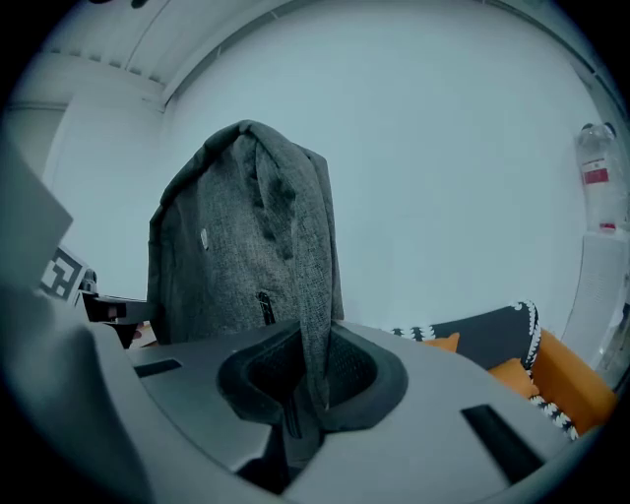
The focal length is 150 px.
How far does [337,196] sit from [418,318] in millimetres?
489

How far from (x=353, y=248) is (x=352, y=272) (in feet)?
0.256

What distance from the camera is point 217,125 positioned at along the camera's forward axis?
0.595 metres

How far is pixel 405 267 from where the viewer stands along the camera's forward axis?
41.5 cm

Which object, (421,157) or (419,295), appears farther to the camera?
(419,295)

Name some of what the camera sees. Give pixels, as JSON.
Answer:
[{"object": "backpack", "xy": [236, 247]}]

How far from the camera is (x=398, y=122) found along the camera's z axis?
13.79 inches

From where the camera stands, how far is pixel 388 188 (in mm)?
400

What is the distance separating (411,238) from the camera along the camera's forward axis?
0.398m

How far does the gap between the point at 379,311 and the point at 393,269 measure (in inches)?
6.08

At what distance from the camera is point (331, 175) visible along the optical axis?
0.452 m

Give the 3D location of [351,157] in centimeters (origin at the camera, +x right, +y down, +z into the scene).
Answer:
(11.3, -28.8, 42.0)

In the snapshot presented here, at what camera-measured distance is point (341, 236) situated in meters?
0.471

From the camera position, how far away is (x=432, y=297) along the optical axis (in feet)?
1.290

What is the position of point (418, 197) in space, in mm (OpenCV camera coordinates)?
(301, -149, 373)

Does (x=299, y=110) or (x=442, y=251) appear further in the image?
(x=299, y=110)

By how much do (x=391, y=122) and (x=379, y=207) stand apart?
286 mm
